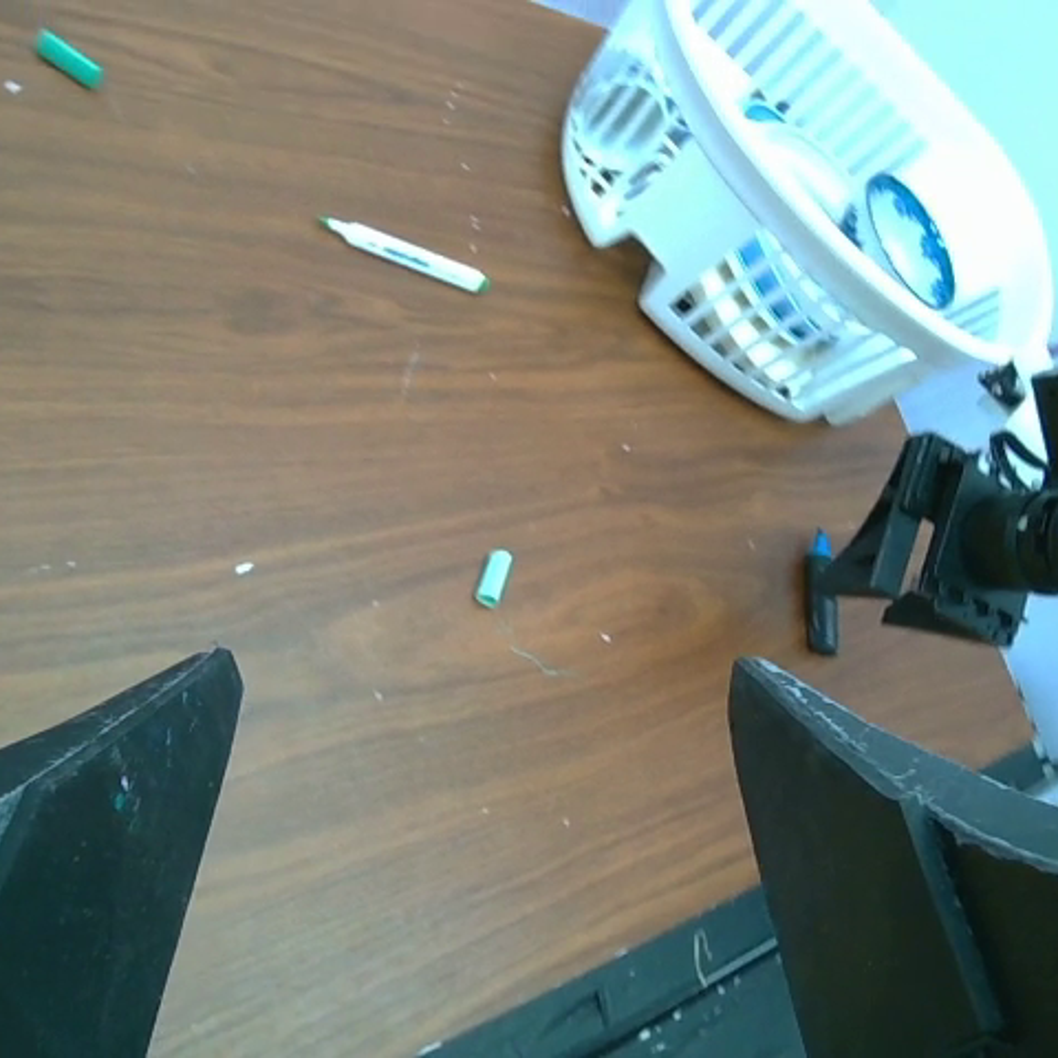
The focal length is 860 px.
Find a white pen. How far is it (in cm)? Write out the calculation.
Pixel: (378, 243)
Endpoints: (320, 220), (488, 286)
Apparent span = sqrt((488 - 320)^2 + (286 - 220)^2) = 180 px
True span ≈ 11.1 cm
Depth = focal length * true span / apparent span = 860 * 11.1 / 180 = 53.0 cm
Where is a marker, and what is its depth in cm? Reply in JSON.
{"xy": [818, 556], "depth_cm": 63.6}
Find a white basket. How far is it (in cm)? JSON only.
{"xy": [761, 287], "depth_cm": 59.7}
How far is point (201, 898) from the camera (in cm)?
34.4
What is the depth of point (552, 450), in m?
0.541
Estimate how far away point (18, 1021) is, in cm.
8.4
